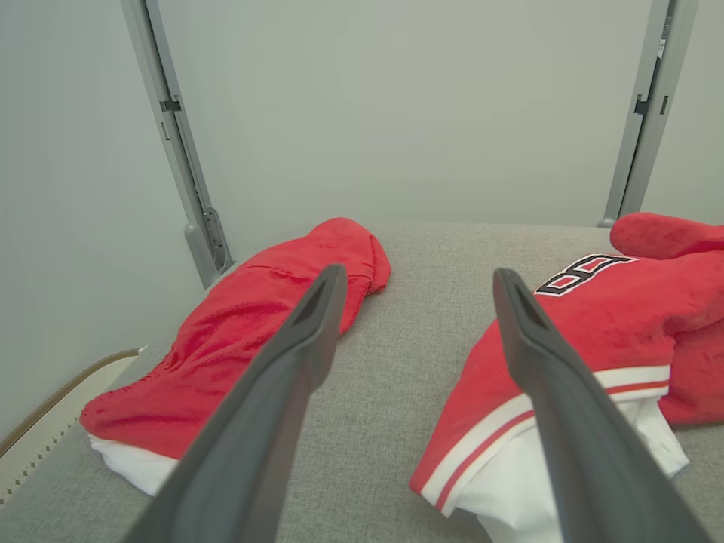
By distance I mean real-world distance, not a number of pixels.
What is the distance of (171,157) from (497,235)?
2.294ft

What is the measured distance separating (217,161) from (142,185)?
22.3 cm

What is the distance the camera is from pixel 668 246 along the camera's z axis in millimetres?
278

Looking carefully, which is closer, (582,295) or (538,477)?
(538,477)

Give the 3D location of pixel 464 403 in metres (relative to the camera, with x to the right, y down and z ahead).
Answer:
(0.056, 0.072, 0.197)

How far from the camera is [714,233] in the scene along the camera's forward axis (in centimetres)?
22.6

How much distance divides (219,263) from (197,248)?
135mm

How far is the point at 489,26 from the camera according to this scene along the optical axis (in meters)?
0.64

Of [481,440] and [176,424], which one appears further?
[176,424]

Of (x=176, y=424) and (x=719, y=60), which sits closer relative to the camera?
(x=176, y=424)

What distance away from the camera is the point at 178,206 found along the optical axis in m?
0.82

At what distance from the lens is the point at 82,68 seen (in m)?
0.60

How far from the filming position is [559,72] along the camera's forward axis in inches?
25.60

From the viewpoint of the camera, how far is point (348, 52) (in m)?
0.73

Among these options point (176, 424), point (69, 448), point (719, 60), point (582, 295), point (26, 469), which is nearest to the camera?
point (582, 295)

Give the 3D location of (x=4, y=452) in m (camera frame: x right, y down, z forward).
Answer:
(-0.463, 0.235, 0.510)

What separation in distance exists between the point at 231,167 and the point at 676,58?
96.0 centimetres

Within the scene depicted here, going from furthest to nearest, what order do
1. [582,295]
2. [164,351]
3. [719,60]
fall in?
[719,60] > [164,351] > [582,295]

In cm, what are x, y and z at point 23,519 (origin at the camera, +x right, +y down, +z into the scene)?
(-20.0, 14.7, 23.1)

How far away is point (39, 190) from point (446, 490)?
0.67m

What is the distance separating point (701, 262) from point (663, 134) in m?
0.65

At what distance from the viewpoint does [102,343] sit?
66.5 centimetres

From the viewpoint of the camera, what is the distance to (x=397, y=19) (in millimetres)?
677
